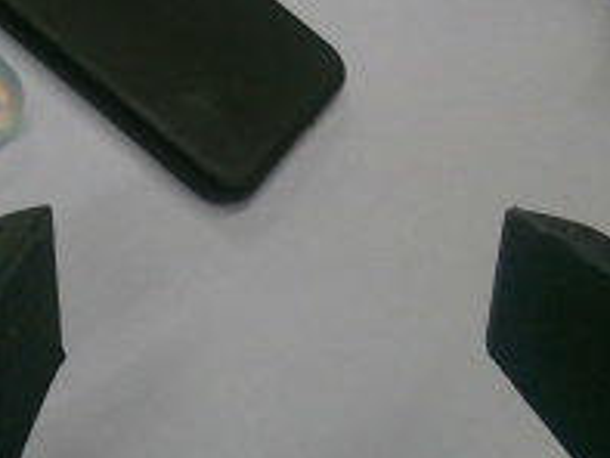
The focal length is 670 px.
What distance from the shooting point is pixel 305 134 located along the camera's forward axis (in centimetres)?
22.5

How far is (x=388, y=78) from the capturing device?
254 millimetres

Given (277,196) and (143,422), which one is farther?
(277,196)

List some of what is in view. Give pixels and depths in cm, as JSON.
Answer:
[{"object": "black phone case", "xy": [171, 20], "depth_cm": 20.7}]

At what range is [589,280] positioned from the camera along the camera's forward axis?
0.089 m

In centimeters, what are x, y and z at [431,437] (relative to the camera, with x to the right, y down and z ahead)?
(3.6, 6.0, 19.8)

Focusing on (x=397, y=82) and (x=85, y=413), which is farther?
(x=397, y=82)

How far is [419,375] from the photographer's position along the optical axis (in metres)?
0.205

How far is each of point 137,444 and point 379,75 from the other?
0.519 feet

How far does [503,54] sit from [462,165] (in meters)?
0.067

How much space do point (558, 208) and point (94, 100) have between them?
175mm

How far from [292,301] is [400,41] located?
4.86 inches

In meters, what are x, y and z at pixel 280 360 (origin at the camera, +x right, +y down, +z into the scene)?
(-0.007, 0.036, 0.186)

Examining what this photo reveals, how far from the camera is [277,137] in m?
0.207

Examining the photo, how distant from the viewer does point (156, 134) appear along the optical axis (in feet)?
0.619

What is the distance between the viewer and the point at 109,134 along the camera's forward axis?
0.191 m

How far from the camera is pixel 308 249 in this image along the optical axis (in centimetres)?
20.6

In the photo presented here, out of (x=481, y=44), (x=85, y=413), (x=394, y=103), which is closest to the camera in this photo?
(x=85, y=413)
